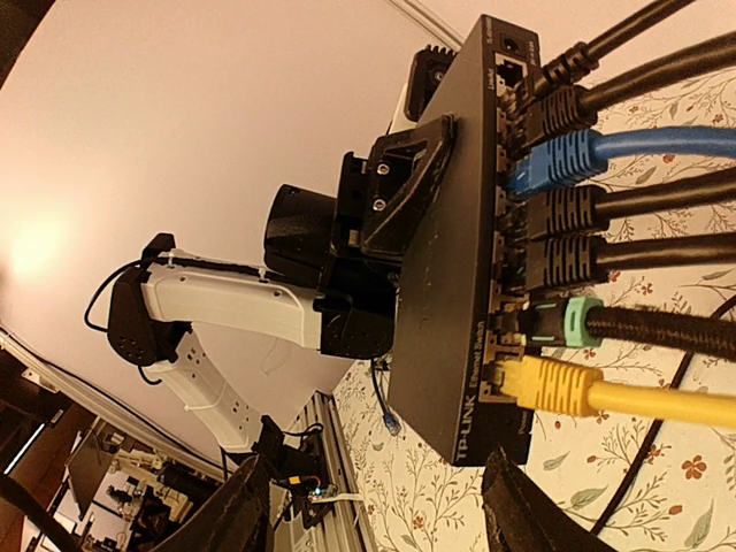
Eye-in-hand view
(1) How far is the yellow plug seen at <541, 385> located from the green collar seen at <569, 323>? Report lengths in mm.
Solution: 17mm
(2) How much farther from the camera is point <232, 91> than the yellow plug seen at <541, 385>? Report lengths in mm.
Solution: 541mm
(3) Let me know whether point <404, 146> is farther from the camera than 130mm. Reply YES or NO.
Solution: YES
(4) Of the two, the blue plug seen at <552, 167> and point <589, 513>, which one is farther back?
Solution: point <589, 513>
(5) Of the green collar seen at <569, 323> and point <162, 54>, which one is farther from the camera?
Solution: point <162, 54>
(6) Camera-to-point <199, 208> range? Report lengths in mm.
Solution: 662mm
(7) Distance of point <204, 47> from camera < 800mm? Reply YES or NO.
Solution: YES
